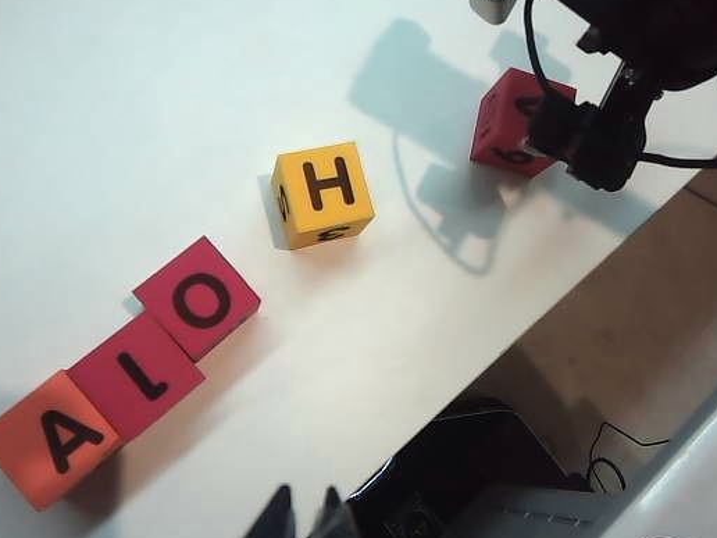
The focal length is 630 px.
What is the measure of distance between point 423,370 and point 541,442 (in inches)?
33.78

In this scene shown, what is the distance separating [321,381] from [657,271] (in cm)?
117.3

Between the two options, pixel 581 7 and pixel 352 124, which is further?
pixel 352 124

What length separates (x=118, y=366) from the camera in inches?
13.65

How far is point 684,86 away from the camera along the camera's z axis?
0.316m

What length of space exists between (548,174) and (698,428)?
225 mm

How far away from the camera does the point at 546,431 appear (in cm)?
125.7

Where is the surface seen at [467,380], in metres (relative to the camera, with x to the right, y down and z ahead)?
(0.075, 0.077, 0.435)

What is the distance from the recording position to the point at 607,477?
1.263 meters

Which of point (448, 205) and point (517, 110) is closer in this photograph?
point (517, 110)

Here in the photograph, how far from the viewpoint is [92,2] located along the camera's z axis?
432 mm

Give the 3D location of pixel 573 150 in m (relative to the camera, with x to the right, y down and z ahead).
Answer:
(0.116, -0.064, 0.340)

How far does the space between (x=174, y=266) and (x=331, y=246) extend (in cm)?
11.4

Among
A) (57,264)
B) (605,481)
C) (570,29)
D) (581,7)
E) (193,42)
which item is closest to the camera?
(581,7)

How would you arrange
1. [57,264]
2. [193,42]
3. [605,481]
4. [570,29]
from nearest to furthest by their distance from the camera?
[57,264] → [193,42] → [570,29] → [605,481]

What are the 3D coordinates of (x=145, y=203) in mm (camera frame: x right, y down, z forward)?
(-139, -43, 414)

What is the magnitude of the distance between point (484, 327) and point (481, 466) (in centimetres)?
78.4

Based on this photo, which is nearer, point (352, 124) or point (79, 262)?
point (79, 262)

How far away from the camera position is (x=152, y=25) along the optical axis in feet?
1.435

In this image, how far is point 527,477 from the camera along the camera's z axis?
3.803 feet

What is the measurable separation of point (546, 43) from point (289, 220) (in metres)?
0.263

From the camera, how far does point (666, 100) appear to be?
0.511 meters

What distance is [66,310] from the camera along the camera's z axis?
392 mm
